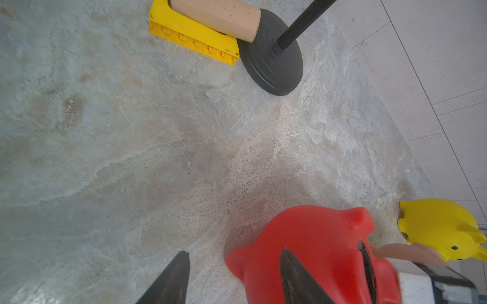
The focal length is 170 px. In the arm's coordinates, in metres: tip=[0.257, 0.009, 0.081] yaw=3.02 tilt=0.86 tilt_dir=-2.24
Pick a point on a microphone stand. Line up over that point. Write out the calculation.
Microphone stand: pixel (274, 66)
Spot straight below the gripper: (196, 236)
Error right in the picture ≈ 0.087 m
Error up in the picture ≈ 0.191 m
Picture right, in the arm's axes = (cos(yaw), sin(yaw)) = (cos(3.02), sin(3.02)) = (-0.993, 0.121)
Picture up, in the arm's axes = (-sin(yaw), cos(yaw)) = (-0.121, -0.993)
Move = error right × picture right + error up × picture up = 0.087 × (-0.993, 0.121) + 0.191 × (-0.121, -0.993) = (-0.110, -0.179) m
Target = tip + move = (0.257, 0.009) + (-0.110, -0.179) = (0.147, -0.170) m
Distance to move = √((-0.110)² + (-0.179)²) = 0.210 m
Lined up to begin with (within 0.02 m)? 0.210 ≥ 0.02, so no
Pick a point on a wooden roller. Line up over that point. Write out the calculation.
Wooden roller: pixel (218, 17)
Spot straight below the gripper: (196, 236)
Error right in the picture ≈ 0.001 m
Error up in the picture ≈ 0.199 m
Picture right, in the arm's axes = (cos(yaw), sin(yaw)) = (cos(3.02), sin(3.02)) = (-0.993, 0.121)
Picture up, in the arm's axes = (-sin(yaw), cos(yaw)) = (-0.121, -0.993)
Move = error right × picture right + error up × picture up = 0.001 × (-0.993, 0.121) + 0.199 × (-0.121, -0.993) = (-0.025, -0.197) m
Target = tip + move = (0.257, 0.009) + (-0.025, -0.197) = (0.232, -0.188) m
Distance to move = √((-0.025)² + (-0.197)²) = 0.199 m
Lined up to begin with (within 0.02 m)? 0.199 ≥ 0.02, so no
